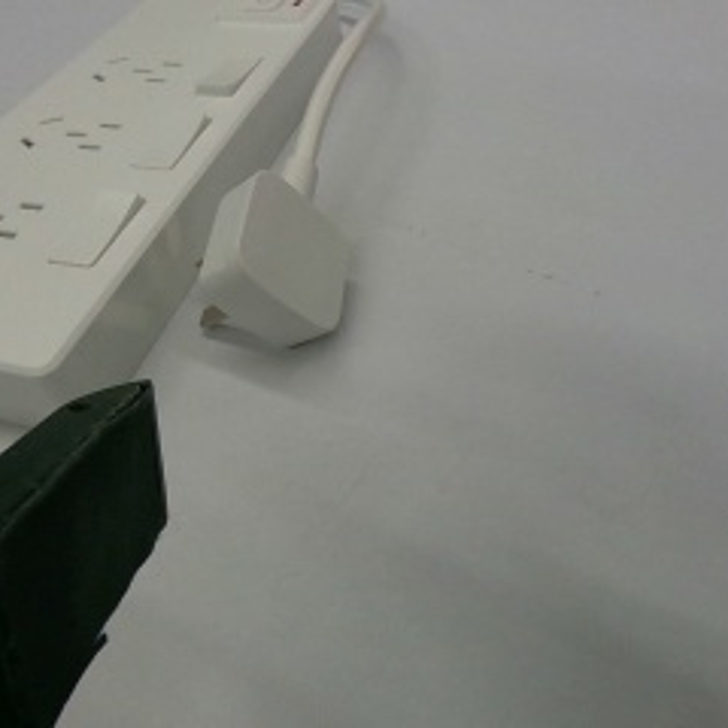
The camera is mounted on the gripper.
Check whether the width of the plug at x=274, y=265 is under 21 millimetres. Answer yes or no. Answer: No
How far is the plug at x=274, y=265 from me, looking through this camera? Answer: Approx. 161 millimetres
